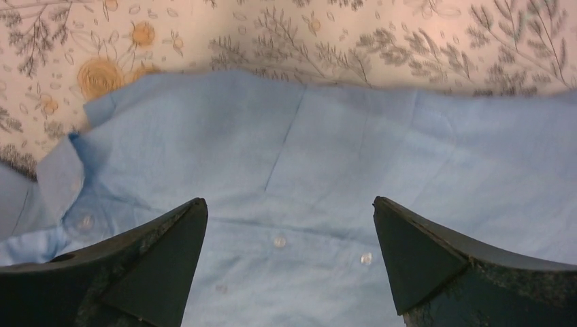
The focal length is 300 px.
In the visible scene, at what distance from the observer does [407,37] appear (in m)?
0.251

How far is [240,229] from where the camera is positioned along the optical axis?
0.286 meters

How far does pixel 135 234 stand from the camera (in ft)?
0.311

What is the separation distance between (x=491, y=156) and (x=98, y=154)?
13.75 inches

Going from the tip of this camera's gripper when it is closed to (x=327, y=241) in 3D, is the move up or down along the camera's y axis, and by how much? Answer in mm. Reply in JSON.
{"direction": "down", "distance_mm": 55}

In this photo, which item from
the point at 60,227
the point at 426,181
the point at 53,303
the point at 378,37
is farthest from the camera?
the point at 426,181

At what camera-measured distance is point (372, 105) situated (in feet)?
0.864

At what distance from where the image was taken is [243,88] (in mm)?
256

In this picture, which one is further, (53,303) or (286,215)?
(286,215)

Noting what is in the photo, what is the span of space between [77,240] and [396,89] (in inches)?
11.17

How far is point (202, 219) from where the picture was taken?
14.1cm

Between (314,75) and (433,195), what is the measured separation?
161 millimetres

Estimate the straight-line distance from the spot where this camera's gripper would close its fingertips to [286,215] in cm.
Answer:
13.8

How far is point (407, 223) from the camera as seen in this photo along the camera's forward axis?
4.12 inches

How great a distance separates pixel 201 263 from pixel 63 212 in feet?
0.419

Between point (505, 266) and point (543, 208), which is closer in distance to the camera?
point (505, 266)

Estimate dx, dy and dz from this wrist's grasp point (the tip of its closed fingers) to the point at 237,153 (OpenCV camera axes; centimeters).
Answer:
(-4.8, -3.0, 12.0)

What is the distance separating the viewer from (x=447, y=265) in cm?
7.8

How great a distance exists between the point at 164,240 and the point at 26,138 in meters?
0.259

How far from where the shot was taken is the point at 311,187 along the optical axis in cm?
27.9

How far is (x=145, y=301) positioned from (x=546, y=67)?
1.137ft

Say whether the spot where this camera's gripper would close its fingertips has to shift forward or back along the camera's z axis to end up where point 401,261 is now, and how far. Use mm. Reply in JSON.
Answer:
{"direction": "back", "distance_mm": 39}

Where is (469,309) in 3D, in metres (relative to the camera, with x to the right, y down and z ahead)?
(0.042, 0.034, 0.069)

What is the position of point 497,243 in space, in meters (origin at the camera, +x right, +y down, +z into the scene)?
(0.210, 0.078, 0.298)

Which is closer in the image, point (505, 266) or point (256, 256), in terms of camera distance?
point (505, 266)

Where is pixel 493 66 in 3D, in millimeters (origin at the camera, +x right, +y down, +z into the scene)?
(180, -89, 258)

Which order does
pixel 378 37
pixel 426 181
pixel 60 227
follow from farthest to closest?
pixel 426 181 > pixel 378 37 > pixel 60 227
